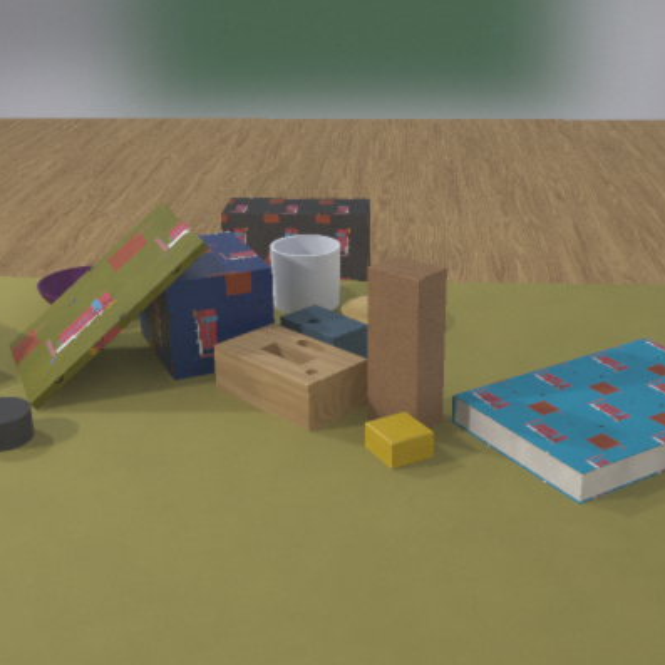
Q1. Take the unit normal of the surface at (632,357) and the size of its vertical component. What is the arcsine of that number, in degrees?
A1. 90

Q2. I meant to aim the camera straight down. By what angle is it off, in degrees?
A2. 67

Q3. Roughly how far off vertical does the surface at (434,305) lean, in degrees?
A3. 0

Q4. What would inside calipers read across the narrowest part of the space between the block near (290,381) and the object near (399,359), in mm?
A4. 18

